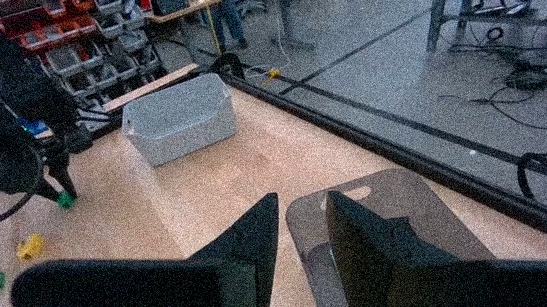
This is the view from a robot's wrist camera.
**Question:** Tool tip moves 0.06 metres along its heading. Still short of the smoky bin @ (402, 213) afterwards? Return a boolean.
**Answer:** True

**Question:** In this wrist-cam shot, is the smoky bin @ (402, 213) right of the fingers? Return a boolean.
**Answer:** True

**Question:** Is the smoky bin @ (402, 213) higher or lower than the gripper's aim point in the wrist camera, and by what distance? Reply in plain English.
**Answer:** In the tool frame, the up-or-down offset from the tool line to the smoky bin @ (402, 213) is 0.104 metres down.

